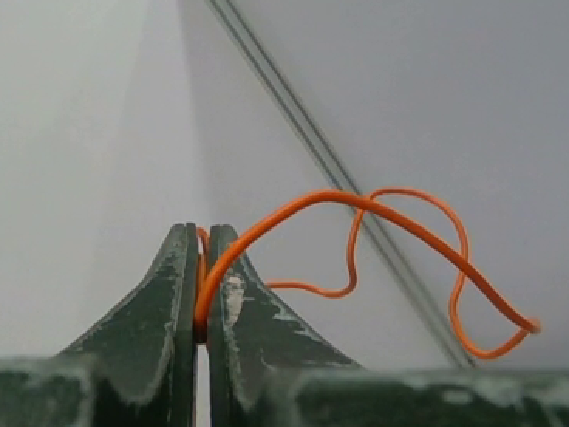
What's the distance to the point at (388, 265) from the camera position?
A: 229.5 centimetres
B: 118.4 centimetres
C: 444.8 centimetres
B
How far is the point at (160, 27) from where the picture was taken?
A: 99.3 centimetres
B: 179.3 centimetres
A
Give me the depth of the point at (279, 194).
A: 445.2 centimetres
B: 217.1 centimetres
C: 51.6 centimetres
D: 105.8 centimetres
D
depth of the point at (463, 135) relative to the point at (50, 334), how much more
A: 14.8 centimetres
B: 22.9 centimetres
B
